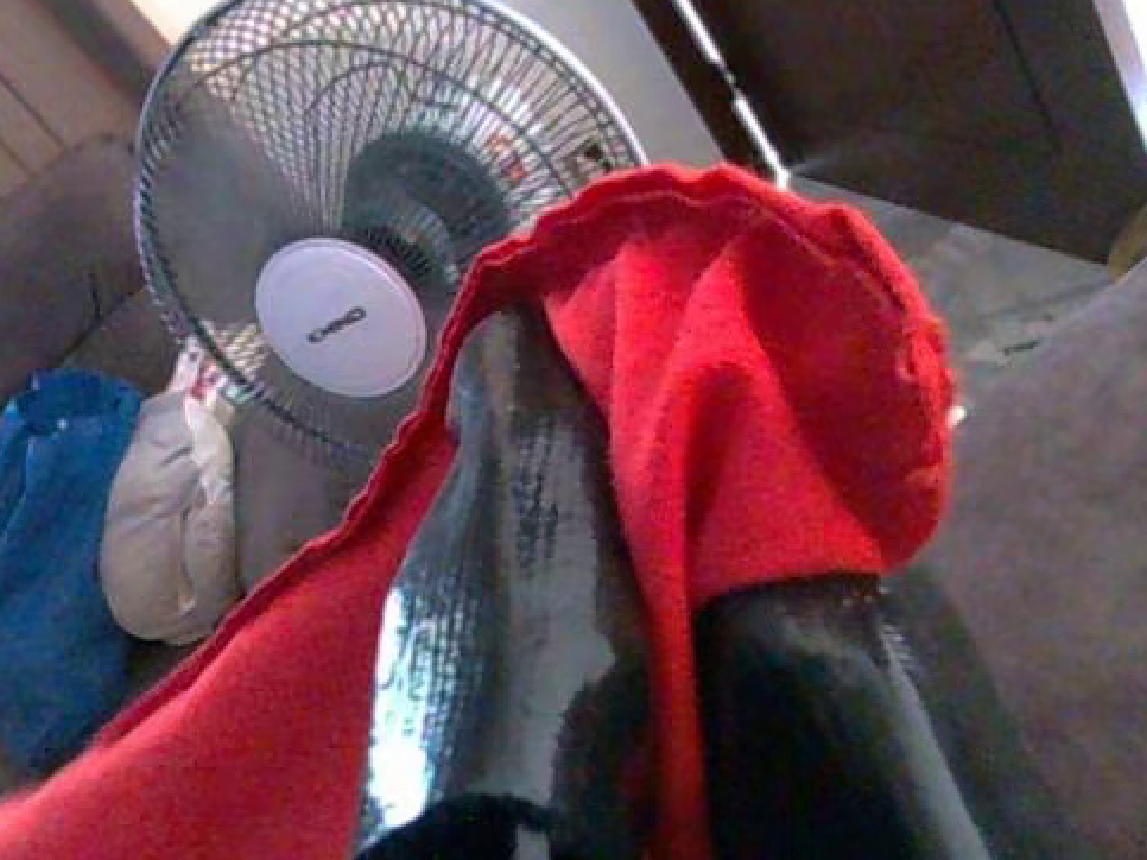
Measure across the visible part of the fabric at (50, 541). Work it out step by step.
Real size ≈ 43.2 cm
Edge pixels: (40, 768), (59, 372)
Apparent size = √((59 − 40)² + (768 − 372)²) = 396 px
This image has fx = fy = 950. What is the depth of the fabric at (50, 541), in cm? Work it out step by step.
Depth = focal length × real size ÷ apparent size = 950 × 43.2 ÷ 396 = 103.6 cm
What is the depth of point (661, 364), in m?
0.066
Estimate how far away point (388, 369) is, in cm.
55.3
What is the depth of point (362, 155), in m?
0.560
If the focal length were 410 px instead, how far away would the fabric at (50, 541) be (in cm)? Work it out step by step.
Depth = focal length × real size ÷ apparent size = 410 × 43.2 ÷ 396 = 44.7 cm
